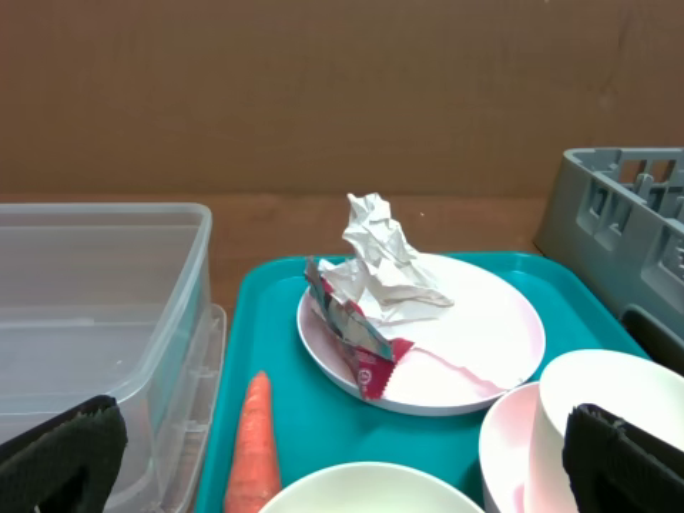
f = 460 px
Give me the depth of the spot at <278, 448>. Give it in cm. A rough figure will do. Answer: Roughly 28 centimeters
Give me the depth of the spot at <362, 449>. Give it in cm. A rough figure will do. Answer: Roughly 28 centimeters
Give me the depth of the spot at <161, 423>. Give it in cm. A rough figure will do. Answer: Roughly 25 centimeters
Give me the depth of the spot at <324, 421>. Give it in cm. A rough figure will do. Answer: Roughly 30 centimeters
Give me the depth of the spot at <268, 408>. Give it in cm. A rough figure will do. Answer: Roughly 29 centimeters
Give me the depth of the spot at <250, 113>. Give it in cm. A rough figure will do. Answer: Roughly 57 centimeters
